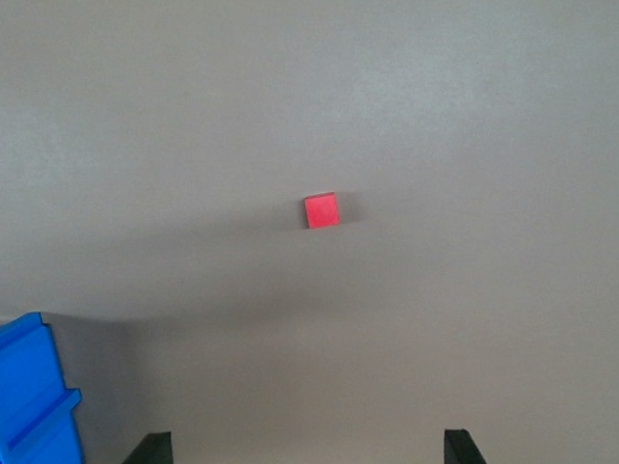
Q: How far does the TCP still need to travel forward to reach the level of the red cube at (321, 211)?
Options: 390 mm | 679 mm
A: 390 mm
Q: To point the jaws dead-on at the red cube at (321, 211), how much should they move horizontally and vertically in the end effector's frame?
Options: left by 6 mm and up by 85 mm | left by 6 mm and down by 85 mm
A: left by 6 mm and up by 85 mm
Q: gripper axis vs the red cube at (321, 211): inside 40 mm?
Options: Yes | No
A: No
